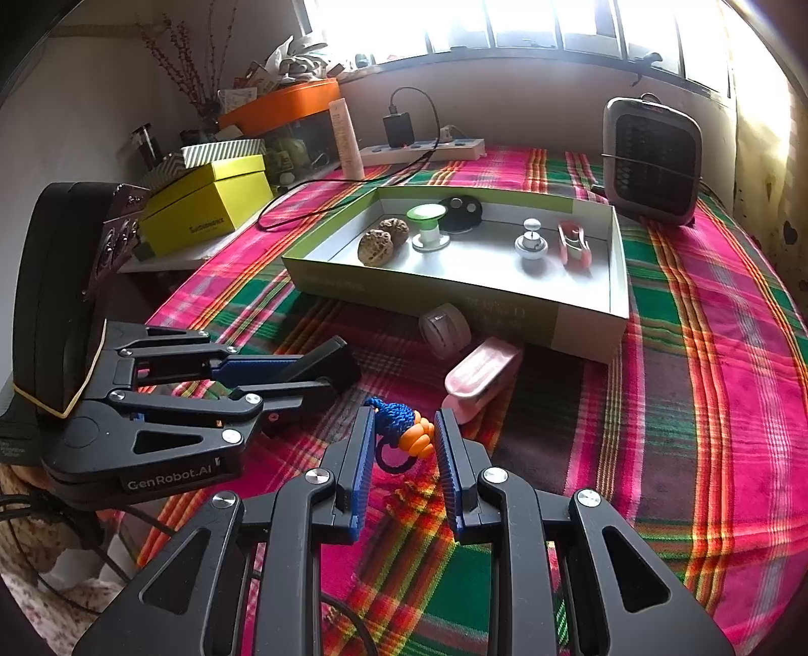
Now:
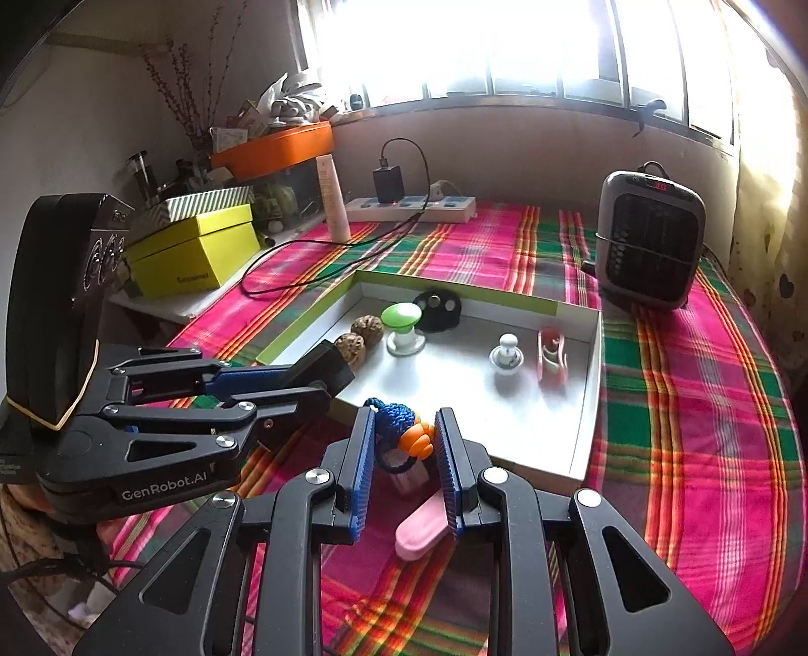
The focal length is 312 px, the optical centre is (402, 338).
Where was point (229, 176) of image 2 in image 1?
[239, 134]
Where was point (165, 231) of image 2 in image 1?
[180, 181]
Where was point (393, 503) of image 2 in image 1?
[434, 372]
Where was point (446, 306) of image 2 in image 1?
[468, 208]
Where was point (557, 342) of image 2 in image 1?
[577, 232]
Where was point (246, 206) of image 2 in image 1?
[259, 156]
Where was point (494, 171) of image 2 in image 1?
[500, 118]
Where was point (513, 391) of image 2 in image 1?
[541, 273]
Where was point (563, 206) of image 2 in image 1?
[568, 149]
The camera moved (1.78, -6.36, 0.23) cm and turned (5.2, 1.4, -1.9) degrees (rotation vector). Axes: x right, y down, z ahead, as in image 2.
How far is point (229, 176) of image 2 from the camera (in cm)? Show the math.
Same point in image 1: (239, 134)
Lens distortion: too large to triangulate
Depth ≈ 54.0 cm
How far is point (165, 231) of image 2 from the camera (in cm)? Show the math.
Same point in image 1: (180, 181)
Lens distortion: too large to triangulate
Depth ≈ 38.9 cm
